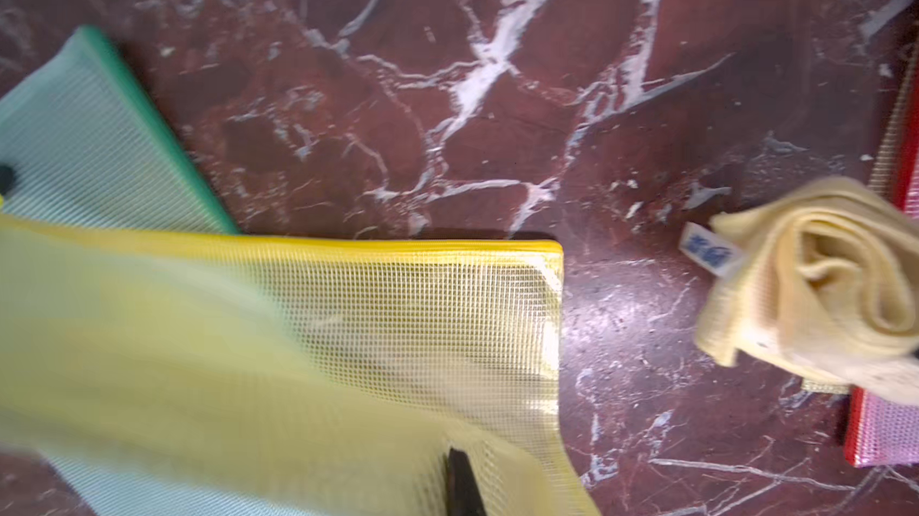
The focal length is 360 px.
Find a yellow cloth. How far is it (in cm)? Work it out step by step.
Position in the image: (845, 287)
Endpoints: (826, 382), (853, 180)
Apparent size = sqrt((853 - 826)**2 + (382 - 180)**2) = 204 px
Real size ~ 7.3 cm
Depth = focal length * real size / apparent size = 360 * 7.3 / 204 = 12.9 cm
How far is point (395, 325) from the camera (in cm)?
22.6
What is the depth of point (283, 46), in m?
0.194
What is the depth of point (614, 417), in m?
0.247
